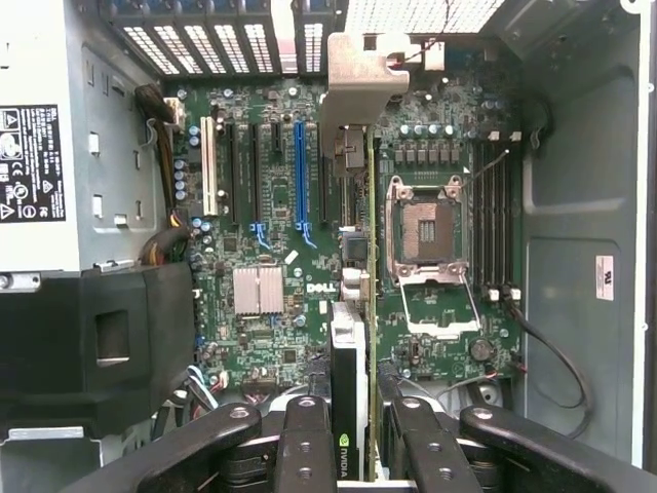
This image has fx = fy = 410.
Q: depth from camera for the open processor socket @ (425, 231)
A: 14.8 in
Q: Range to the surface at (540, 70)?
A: 13.4 in
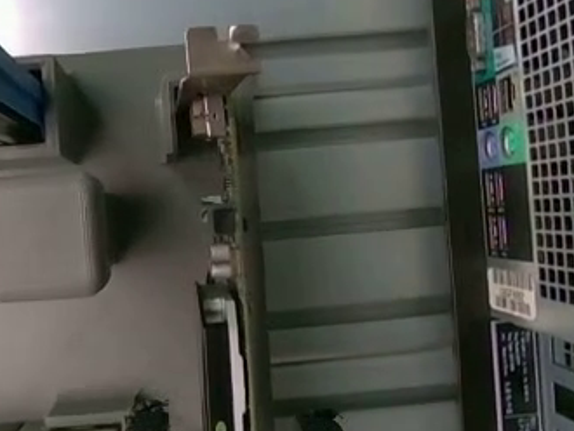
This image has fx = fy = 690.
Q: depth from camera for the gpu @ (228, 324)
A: 8.7 in
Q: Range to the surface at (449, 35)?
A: 11.6 in
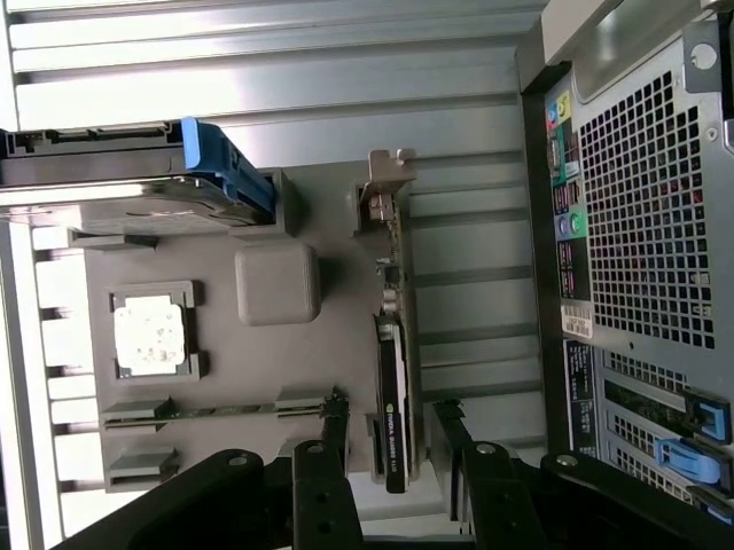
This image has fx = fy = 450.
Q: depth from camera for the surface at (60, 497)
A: 12.2 in
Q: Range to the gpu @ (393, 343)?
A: 8.9 in
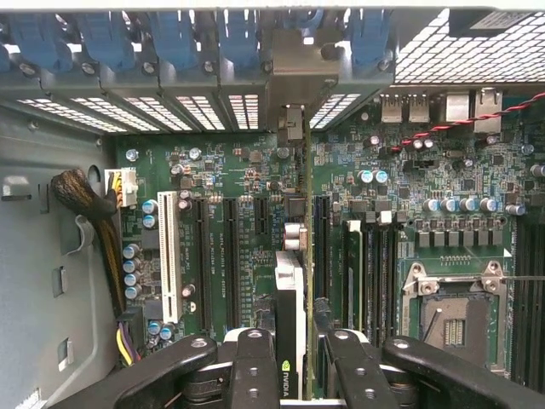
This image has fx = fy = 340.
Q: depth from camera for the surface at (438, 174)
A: 9.1 in
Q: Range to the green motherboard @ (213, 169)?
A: 8.9 in
